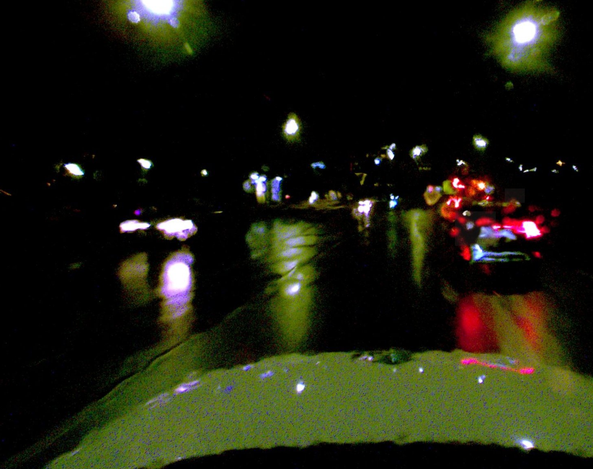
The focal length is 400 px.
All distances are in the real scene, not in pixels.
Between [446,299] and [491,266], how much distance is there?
4.72 ft

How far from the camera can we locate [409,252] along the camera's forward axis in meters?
11.6

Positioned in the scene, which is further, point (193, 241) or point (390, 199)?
point (390, 199)

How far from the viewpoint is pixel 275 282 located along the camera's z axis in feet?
25.8

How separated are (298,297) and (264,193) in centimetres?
6944

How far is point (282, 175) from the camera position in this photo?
156 feet

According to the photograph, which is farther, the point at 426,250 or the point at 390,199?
the point at 390,199

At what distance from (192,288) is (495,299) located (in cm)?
555

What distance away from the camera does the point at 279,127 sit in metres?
39.8

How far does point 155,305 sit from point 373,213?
50519mm

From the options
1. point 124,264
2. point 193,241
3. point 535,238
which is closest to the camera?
point 535,238

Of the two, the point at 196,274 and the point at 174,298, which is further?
the point at 196,274

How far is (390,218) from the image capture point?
5442 cm

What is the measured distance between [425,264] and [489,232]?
2722 millimetres

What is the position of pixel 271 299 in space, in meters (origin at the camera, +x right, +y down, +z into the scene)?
(-0.34, 1.01, 6.68)

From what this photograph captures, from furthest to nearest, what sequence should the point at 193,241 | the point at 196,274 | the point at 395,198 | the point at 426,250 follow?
the point at 395,198, the point at 193,241, the point at 426,250, the point at 196,274

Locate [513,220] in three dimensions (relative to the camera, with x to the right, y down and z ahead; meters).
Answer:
(4.05, -0.22, 6.77)

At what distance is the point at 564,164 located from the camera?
693 inches

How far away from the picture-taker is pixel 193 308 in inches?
252

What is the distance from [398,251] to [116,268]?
24.0 ft

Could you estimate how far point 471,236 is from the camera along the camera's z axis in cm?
706

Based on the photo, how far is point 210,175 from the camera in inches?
2698

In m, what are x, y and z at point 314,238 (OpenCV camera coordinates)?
(0.85, 0.15, 17.02)
